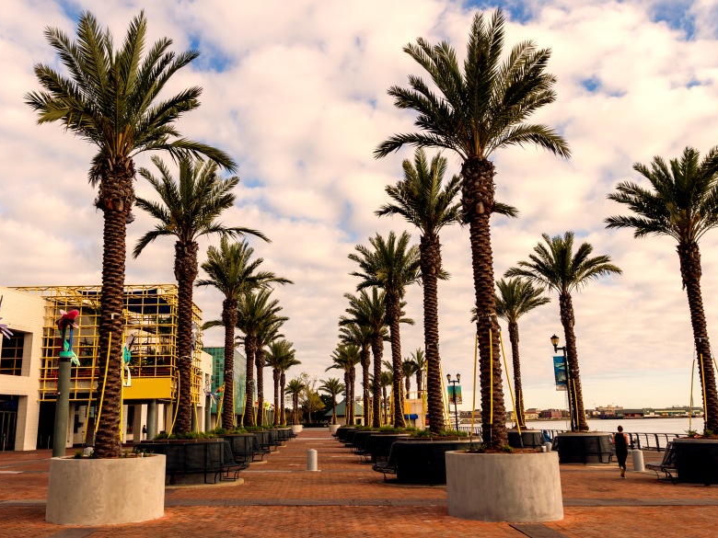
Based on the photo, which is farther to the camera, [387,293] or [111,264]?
[387,293]

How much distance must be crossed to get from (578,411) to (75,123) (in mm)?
25227

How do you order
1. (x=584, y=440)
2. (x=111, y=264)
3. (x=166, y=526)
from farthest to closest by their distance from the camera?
1. (x=584, y=440)
2. (x=111, y=264)
3. (x=166, y=526)

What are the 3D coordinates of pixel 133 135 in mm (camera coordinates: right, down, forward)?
(-5766, -3419, 15226)

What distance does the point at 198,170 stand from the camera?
25024 millimetres

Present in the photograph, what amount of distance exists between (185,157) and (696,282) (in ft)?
60.5

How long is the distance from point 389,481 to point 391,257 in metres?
16.8

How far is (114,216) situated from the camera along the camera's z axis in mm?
14245

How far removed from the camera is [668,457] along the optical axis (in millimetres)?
19693

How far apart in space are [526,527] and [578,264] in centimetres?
2370

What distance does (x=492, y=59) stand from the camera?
1526cm

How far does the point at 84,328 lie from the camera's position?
160ft

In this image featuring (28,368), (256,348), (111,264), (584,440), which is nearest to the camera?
(111,264)

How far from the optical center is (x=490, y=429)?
13.6 meters

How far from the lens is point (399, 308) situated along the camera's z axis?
34708 millimetres

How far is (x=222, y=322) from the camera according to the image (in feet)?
132

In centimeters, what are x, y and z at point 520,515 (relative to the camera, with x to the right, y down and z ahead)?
(302, 462, 1141)

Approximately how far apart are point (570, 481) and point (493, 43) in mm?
13256

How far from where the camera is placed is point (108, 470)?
37.6 feet

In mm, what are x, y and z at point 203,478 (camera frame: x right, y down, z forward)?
(-4753, 6425, 18284)

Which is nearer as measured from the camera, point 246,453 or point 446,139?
point 446,139

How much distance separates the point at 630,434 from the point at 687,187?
14.4m
